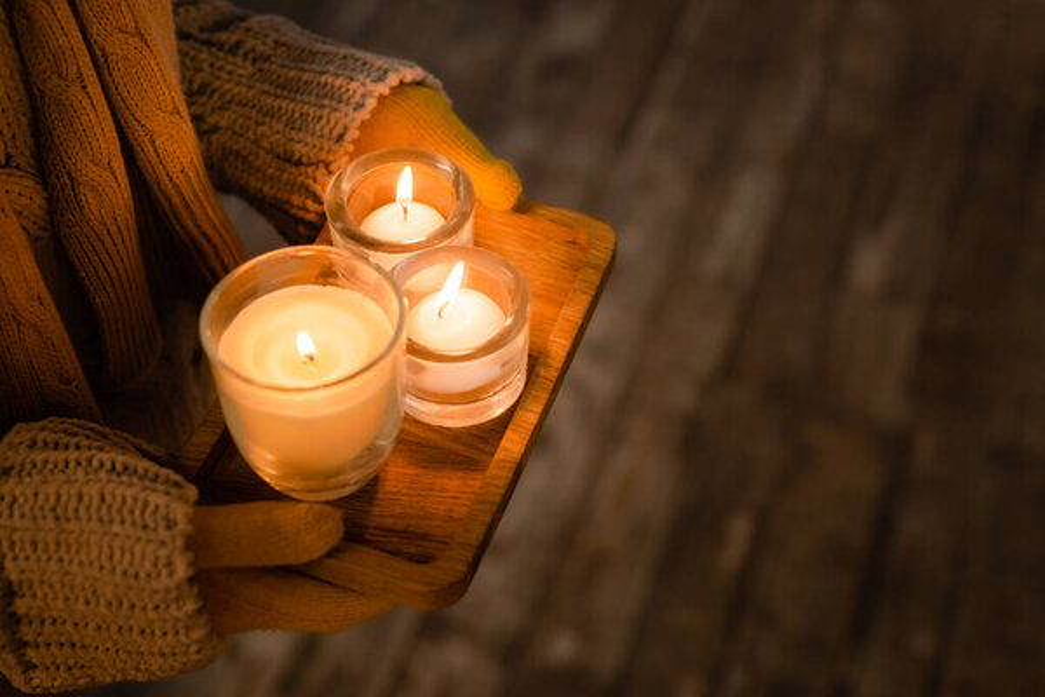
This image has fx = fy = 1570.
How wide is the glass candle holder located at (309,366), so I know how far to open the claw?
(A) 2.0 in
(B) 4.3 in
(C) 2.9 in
(C) 2.9 in
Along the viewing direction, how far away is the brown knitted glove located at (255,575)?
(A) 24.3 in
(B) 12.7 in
(A) 24.3 in
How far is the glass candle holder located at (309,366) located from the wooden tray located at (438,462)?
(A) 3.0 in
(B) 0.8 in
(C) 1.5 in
(A) 3.0 in
